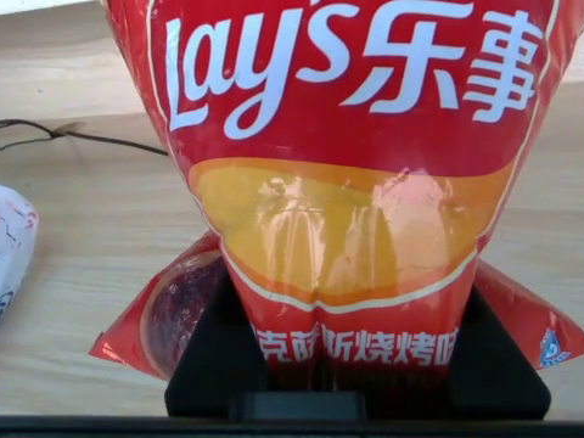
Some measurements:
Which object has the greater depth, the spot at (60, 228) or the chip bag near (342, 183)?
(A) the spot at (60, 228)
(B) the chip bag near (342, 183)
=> A
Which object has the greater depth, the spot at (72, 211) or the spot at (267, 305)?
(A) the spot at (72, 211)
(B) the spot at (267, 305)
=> A
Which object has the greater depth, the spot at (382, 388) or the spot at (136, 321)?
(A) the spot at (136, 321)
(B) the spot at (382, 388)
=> A
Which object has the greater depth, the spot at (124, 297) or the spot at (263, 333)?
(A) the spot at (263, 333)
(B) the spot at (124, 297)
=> B
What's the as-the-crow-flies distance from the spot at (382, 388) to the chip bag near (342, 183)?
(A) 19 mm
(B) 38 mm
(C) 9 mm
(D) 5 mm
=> B
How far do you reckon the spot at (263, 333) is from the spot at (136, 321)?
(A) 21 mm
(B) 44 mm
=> B
